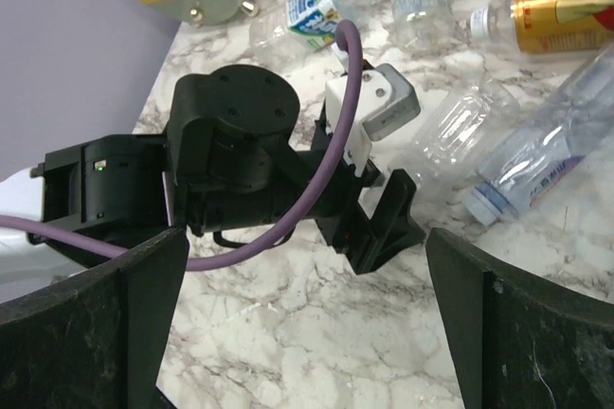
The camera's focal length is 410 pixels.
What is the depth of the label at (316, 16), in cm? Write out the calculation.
Actual size ~ 6.7 cm
Endpoints: (287, 26), (336, 10)
Apparent size = sqrt((336 - 287)**2 + (26 - 10)**2) = 52 px
Depth = focal length * actual size / apparent size = 410 * 6.7 / 52 = 52.8 cm
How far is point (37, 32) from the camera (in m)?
0.686
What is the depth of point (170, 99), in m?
0.761
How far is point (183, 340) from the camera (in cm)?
55.8
